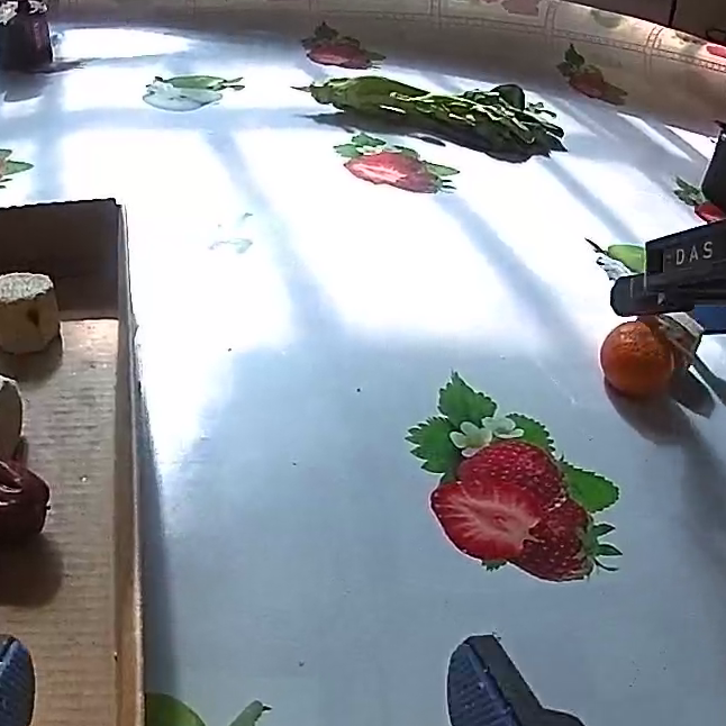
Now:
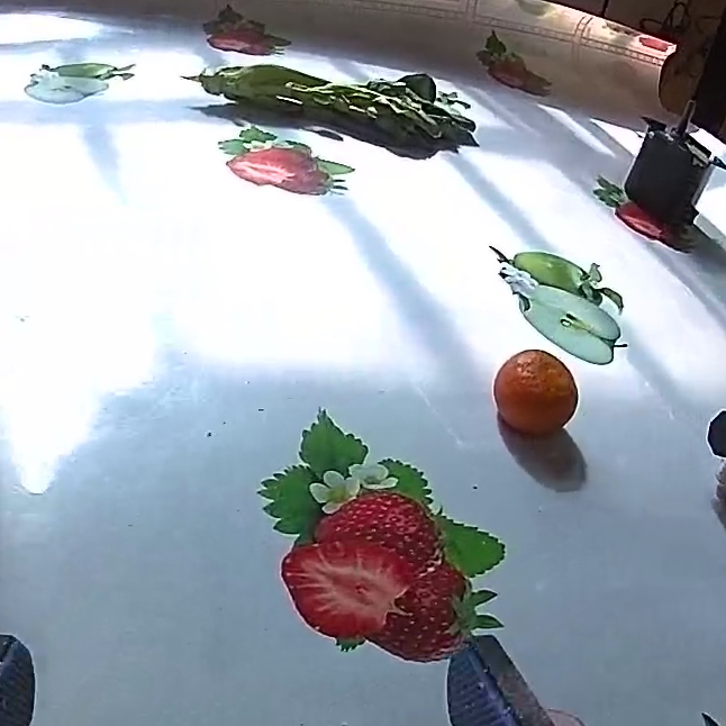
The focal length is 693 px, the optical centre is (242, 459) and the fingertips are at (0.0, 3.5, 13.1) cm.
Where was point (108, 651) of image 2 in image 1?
[278, 570]
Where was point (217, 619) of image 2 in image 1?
[376, 543]
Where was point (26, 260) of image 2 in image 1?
[166, 247]
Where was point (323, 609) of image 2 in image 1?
[468, 535]
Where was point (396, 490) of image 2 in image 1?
[523, 439]
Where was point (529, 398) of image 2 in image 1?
[632, 362]
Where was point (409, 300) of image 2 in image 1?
[520, 282]
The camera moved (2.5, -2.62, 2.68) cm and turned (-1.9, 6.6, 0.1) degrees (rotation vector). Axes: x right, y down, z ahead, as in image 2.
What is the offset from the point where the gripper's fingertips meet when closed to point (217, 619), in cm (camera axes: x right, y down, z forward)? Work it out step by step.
Same point in image 1: (376, 543)
Lens distortion: small
Corrected for the turn = (376, 543) rotated by (1.9, -6.6, -0.1) degrees = (294, 518)
Parallax in y = 518 − 619 = -101 px
Pixels from centre = 518 − 459 = 59 px
Depth = (focal length × move down − pixels from centre × move ahead) ÷ parallax = (693 × (-2.62) − 59 × 2.68) ÷ (-101) = (-1815.66 − 158.12) ÷ (-101) = -1973.78 ÷ (-101) = 19.5 cm
Right of the camera = (x − centre x) × depth ÷ focal length = (217 − 242) × 19.5 ÷ 693 = -0.7 cm
Down from the camera = (y − centre y) × depth ÷ focal length = (619 − 459) × 19.5 ÷ 693 = 4.5 cm
From the fingertips = (right, down, depth) − fingertips = (-0.7, 4.5, 19.5) − (0.0, 3.5, 13.1) = (-0.7, 1.0, 6.4) cm
If I closed now, would that point be between the fingertips? no
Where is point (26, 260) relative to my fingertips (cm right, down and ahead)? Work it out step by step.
Same point in image 1: (166, 247)
Lens distortion: too large to triangulate
Depth ≈ 29.0 cm
Right of the camera ≈ -9.6 cm
Down from the camera ≈ -8.9 cm
From the fingertips = (right, down, depth) − fingertips = (-9.6, -8.9, 29.0) − (0.0, 3.5, 13.1) = (-9.6, -12.4, 15.9) cm
If I closed now, would that point be between the fingertips? no
